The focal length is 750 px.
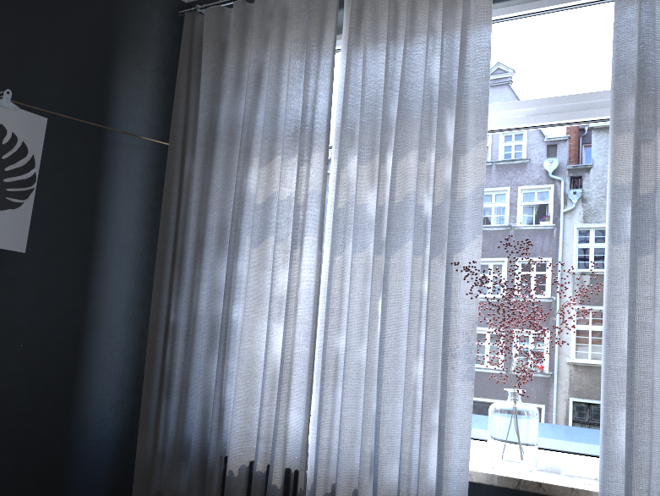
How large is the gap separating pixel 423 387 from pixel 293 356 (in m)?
0.65

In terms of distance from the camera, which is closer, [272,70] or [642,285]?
[642,285]

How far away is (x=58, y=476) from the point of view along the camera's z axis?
3.31 meters

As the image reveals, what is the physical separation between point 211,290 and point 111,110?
101cm

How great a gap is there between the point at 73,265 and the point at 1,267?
0.34m

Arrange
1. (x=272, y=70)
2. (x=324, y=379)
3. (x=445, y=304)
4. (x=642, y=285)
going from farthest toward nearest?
(x=272, y=70) → (x=324, y=379) → (x=445, y=304) → (x=642, y=285)

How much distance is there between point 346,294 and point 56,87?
1591 mm

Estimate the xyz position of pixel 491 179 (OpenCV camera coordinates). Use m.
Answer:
(0.66, -0.28, 3.04)

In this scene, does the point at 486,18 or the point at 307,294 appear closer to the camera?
the point at 486,18

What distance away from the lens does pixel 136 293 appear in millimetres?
3665

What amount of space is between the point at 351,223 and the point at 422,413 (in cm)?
79

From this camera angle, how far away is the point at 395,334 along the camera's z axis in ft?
8.93

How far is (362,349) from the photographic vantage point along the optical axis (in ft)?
9.25

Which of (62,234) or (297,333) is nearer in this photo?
(297,333)

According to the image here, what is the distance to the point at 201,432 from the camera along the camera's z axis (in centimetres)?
322

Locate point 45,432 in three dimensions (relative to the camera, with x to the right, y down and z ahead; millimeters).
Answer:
(-1219, 791, 3254)

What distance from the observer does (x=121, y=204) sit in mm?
3592

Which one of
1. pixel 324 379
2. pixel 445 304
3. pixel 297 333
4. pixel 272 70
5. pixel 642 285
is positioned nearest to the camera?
pixel 642 285

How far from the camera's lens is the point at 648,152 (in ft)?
7.48

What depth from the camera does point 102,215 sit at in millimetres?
3504

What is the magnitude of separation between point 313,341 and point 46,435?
1.27 m

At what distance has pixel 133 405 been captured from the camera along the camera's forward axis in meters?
3.64

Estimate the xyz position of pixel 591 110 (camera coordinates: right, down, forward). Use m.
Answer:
(0.99, -0.52, 2.81)
